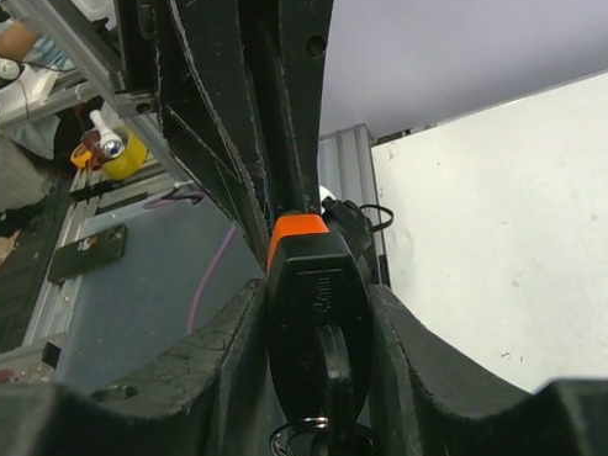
Tell me which of the spot at pixel x=470, y=110 and the black key located at x=332, y=366 sits nearer to the lens.
A. the black key located at x=332, y=366
B. the spot at pixel x=470, y=110
A.

Tell me which of the spot at pixel x=572, y=170 and the spot at pixel x=85, y=84 sits nearer to the lens.
A. the spot at pixel x=572, y=170
B. the spot at pixel x=85, y=84
A.

Tell me which of the spot at pixel x=369, y=24 and the spot at pixel x=106, y=254 sits nearer to the lens.
A. the spot at pixel x=369, y=24
B. the spot at pixel x=106, y=254
A.

Between the spot at pixel x=572, y=170 and the black key located at x=332, y=366, how far is it?
A. 0.367 metres
B. 0.217 metres
C. 0.623 metres
D. 1.056 metres
C.

What's the distance to the spot at pixel x=448, y=118 from the camera position?
A. 0.819 metres
B. 2.696 metres
C. 1.486 metres
A.

Let me know whether the spot at pixel x=576, y=54 is farther from the camera than 2 metres.
A. No
B. Yes
A.

